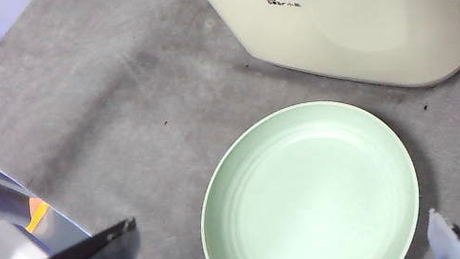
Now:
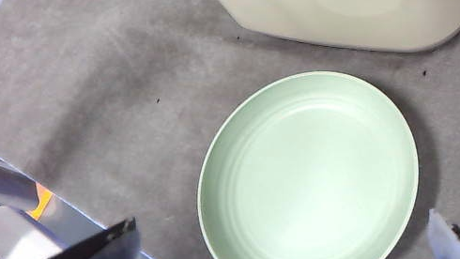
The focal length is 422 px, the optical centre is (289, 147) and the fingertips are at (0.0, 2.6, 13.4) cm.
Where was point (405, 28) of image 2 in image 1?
[408, 64]
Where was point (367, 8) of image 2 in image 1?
[374, 45]
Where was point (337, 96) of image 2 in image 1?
[341, 125]
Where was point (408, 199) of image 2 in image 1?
[408, 228]
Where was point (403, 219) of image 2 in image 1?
[403, 247]
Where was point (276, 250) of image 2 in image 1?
out of view
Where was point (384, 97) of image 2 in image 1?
[386, 128]
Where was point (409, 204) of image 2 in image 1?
[409, 232]
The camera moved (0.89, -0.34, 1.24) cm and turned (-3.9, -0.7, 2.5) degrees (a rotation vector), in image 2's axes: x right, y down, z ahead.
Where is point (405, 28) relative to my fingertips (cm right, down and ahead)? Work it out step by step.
Match in image 1: (408, 64)
Lens distortion: small
Without the rotation = (408, 64) rotated by (3.9, 0.7, -2.5) degrees = (411, 28)
Shift in x = 411 − 405 = 6 px, too small to triangulate
Depth by eye ≈ 33.6 cm
Right of the camera = (x − centre x) × depth ÷ focal length = (405 − 289) × 33.6 ÷ 422 = 9.2 cm
Down from the camera = (y − centre y) × depth ÷ focal length = (28 − 147) × 33.6 ÷ 422 = -9.5 cm
Offset = (right, down, depth) − fingertips = (9.2, -9.5, 33.6) − (0.0, 2.6, 13.4) = (9.2, -12.1, 20.2) cm
Between the fingers? no
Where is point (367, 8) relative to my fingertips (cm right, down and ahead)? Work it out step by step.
Match in image 1: (374, 45)
Lens distortion: small
Without the rotation = (374, 45) rotated by (3.9, 0.7, -2.5) degrees = (376, 10)
Shift in x = 376 − 367 = 9 px, too small to triangulate
Depth by eye ≈ 32.5 cm
Right of the camera = (x − centre x) × depth ÷ focal length = (367 − 289) × 32.5 ÷ 422 = 6.0 cm
Down from the camera = (y − centre y) × depth ÷ focal length = (8 − 147) × 32.5 ÷ 422 = -10.7 cm
Offset = (right, down, depth) − fingertips = (6.0, -10.7, 32.5) − (0.0, 2.6, 13.4) = (6.0, -13.3, 19.1) cm
Between the fingers? no
